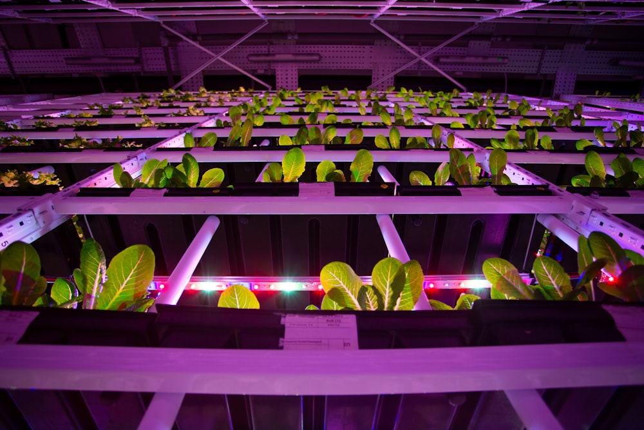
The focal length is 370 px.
How far do you reckon point (574, 221) is from the green leaf at pixel (91, 272)? 0.868 metres
Say the depth of point (66, 318). 0.444 metres
closer one? the vertical support post at pixel (398, 251) / point (527, 322) point (527, 322)
In this photo, does the white label at pixel (321, 332) lie less than 0.2 metres from the point the shot was taken from? no
I need to know: is the green leaf at pixel (91, 272) over 0.7 metres from the camera? no
